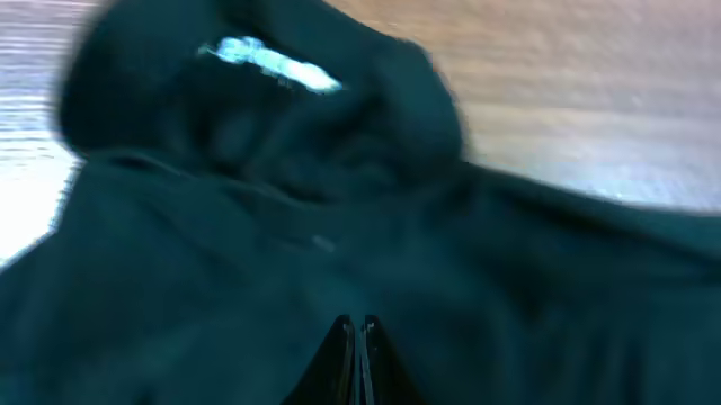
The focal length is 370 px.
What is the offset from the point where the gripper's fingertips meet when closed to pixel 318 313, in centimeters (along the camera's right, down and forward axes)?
(-1.5, 0.7, 4.0)

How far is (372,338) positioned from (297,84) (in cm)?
9.9

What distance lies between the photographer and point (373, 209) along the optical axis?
0.459 ft

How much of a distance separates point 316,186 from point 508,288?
3.48 inches

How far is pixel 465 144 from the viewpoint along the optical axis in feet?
0.484

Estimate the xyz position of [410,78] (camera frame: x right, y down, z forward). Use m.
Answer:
(0.020, -0.050, 0.145)

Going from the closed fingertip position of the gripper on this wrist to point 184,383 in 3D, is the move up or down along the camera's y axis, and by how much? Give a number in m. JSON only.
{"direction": "down", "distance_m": 0.028}

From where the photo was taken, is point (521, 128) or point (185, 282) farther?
point (521, 128)

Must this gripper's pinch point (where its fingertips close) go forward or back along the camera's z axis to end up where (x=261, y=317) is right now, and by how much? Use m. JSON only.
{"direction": "forward", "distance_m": 0.037}

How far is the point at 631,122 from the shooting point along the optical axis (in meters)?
0.165

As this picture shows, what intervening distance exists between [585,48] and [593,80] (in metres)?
0.015

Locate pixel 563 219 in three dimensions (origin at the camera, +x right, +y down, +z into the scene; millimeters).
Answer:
(86, 7, 154)

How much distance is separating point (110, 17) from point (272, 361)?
13.8cm

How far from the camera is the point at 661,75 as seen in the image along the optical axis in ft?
0.557

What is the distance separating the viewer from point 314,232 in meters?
0.136

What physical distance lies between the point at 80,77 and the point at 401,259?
0.133 meters

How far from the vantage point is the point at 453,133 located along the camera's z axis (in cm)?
14.4

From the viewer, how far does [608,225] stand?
157 millimetres

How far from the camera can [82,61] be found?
0.128 m

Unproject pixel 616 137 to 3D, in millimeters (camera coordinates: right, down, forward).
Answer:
(115, -30, 163)

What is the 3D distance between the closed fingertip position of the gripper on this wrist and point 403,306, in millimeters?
49

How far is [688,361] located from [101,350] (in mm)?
234

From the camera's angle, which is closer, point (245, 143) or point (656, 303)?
point (245, 143)

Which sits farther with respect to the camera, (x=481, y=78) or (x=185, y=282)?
(x=481, y=78)

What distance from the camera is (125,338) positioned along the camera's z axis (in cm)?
12.4
